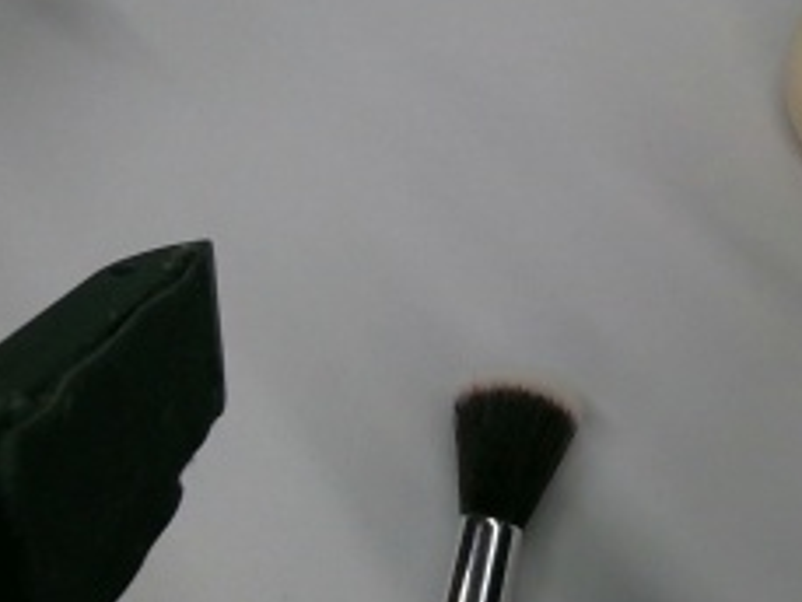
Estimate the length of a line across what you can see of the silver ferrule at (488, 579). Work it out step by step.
Actual size ≈ 1.1 cm
Endpoints: (454, 573), (509, 583)
Apparent size = √((509 - 454)² + (583 - 573)²) = 56 px
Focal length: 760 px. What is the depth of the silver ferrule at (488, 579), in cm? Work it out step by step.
Distance = focal length · actual size / apparent size = 760 · 1.1 / 56 = 14.9 cm
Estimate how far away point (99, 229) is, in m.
0.219
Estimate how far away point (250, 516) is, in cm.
17.0
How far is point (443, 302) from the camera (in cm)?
19.8
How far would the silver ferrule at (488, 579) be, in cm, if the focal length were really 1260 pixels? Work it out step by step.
Distance = focal length · actual size / apparent size = 1260 · 1.1 / 56 = 24.8 cm
